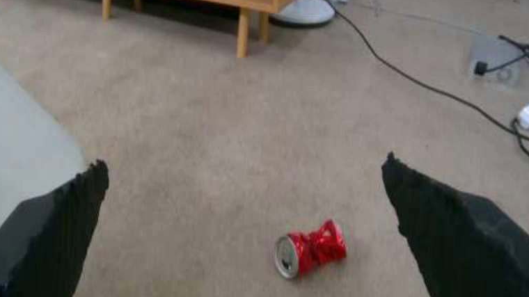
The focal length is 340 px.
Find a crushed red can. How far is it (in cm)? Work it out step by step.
Location: (310, 248)
Endpoints: (274, 262), (343, 238)
Size in the image = sqrt((343 - 274)**2 + (262 - 238)**2) = 73 px
True size ~ 12.0 cm
Distance = focal length * true size / size in the image = 340 * 12.0 / 73 = 55.9 cm
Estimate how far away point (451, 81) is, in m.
1.13
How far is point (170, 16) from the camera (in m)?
1.61
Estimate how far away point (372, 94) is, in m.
1.06
